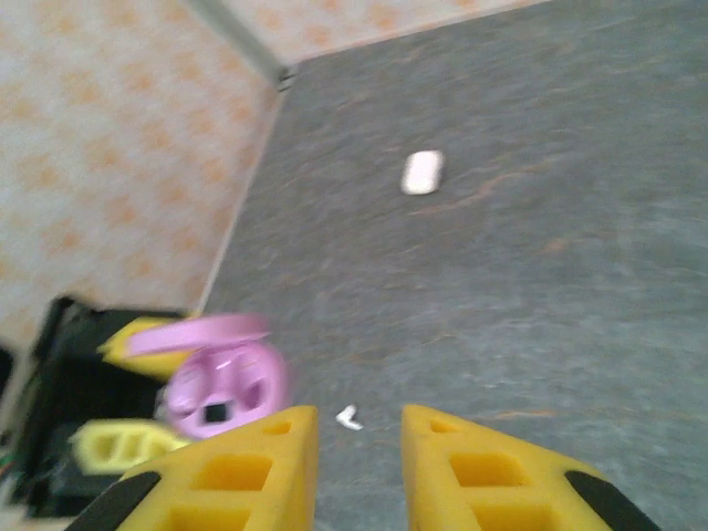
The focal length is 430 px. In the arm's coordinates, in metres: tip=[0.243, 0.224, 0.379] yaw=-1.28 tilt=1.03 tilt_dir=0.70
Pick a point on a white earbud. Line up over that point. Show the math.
White earbud: at (349, 417)
Going straight down, the gripper lands at: (599, 456)
Gap right in the picture ≈ -0.256 m
Gap up in the picture ≈ 0.047 m
Picture right, in the arm's axes = (cos(yaw), sin(yaw)) = (cos(-1.28), sin(-1.28)) = (0.287, -0.958)
Picture up, in the arm's axes = (-sin(yaw), cos(yaw)) = (0.958, 0.287)
Move = gap right * picture right + gap up * picture up = -0.256 * (0.287, -0.958) + 0.047 * (0.958, 0.287) = (-0.028, 0.259) m
Goal = tip + move = (0.243, 0.224) + (-0.028, 0.259) = (0.215, 0.483) m
Distance to move = sqrt((-0.028)^2 + 0.259^2) = 0.261 m
Already lined up (within 0.02 m)? 0.261 >= 0.02, so no
